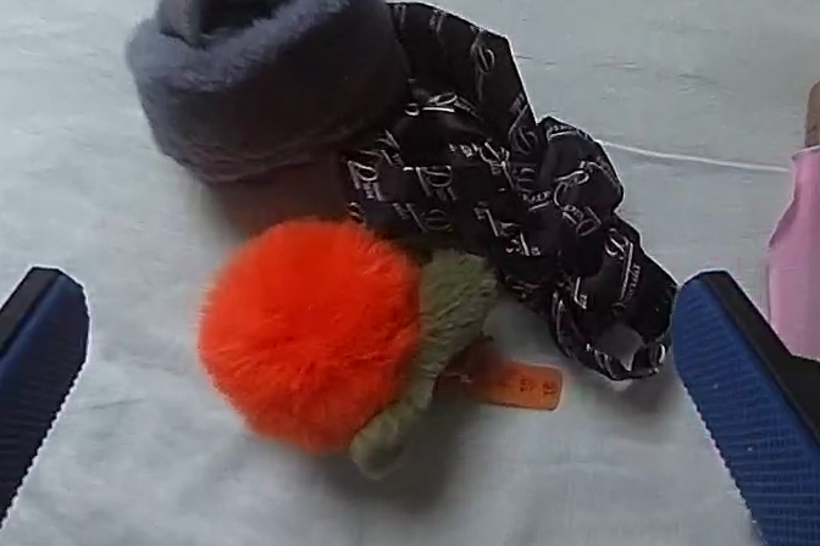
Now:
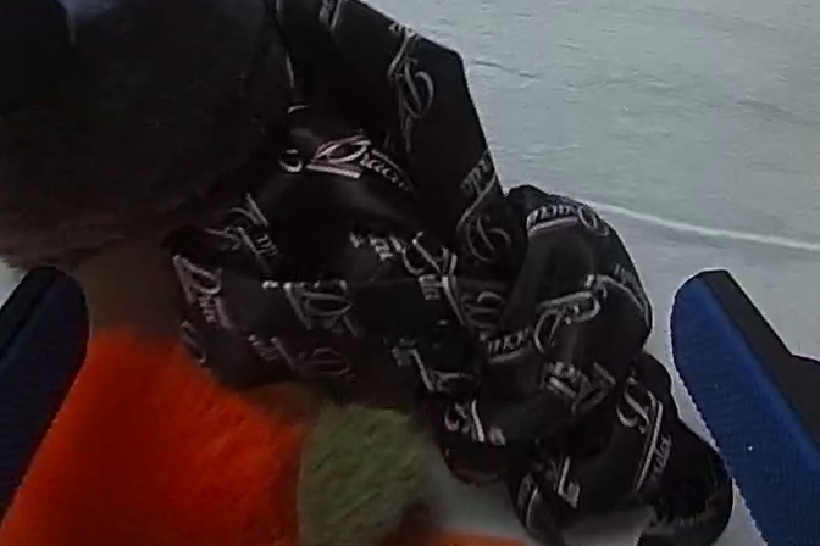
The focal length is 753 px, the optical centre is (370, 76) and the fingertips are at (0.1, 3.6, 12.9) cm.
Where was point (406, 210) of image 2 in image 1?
[480, 128]
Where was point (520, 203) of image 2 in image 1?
[544, 124]
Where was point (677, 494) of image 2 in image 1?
[650, 315]
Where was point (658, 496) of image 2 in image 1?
[638, 315]
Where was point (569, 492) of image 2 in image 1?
[581, 300]
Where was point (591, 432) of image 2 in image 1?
[590, 256]
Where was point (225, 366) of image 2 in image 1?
[377, 224]
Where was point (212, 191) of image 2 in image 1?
[365, 128]
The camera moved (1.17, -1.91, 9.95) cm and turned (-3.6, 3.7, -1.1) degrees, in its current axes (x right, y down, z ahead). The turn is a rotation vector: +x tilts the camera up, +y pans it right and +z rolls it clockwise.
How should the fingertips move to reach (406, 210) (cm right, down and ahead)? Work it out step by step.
Same point in image 1: (480, 128)
Lens distortion: small
Corrected for the turn = (480, 128) rotated by (3.6, -3.7, 1.1) degrees = (430, 82)
Parallax in y = 82 - 210 = -128 px
Pixels from centre = 82 - 76 = 6 px
Depth = (focal length * move down - pixels from centre * move ahead) / parallax = (753 * (-1.91) - 6 * 9.95) / (-128) = (-1438.23 - 59.7) / (-128) = -1497.93 / (-128) = 11.7 cm
Right of the camera = (x - centre x) * depth / focal length = (406 - 370) * 11.7 / 753 = 0.6 cm
Down from the camera = (y - centre y) * depth / focal length = (210 - 76) * 11.7 / 753 = 2.1 cm
Offset = (right, down, depth) - fingertips = (0.6, 2.1, 11.7) - (0.1, 3.6, 12.9) = (0.5, -1.5, -1.2) cm
Between the fingers? maybe
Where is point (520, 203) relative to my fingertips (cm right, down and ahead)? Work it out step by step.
Same point in image 1: (544, 124)
Lens distortion: small
Corrected for the turn = (544, 124) rotated by (3.6, -3.7, 1.1) degrees = (493, 79)
Parallax in y = 79 - 203 = -124 px
Pixels from centre = 79 - 76 = 3 px
Depth = (focal length * move down - pixels from centre * move ahead) / parallax = (753 * (-1.91) - 3 * 9.95) / (-124) = (-1438.23 - 29.85) / (-124) = -1468.08 / (-124) = 11.8 cm
Right of the camera = (x - centre x) * depth / focal length = (520 - 370) * 11.8 / 753 = 2.4 cm
Down from the camera = (y - centre y) * depth / focal length = (203 - 76) * 11.8 / 753 = 2.0 cm
Offset = (right, down, depth) - fingertips = (2.4, 2.0, 11.8) - (0.1, 3.6, 12.9) = (2.3, -1.6, -1.1) cm
Between the fingers? no
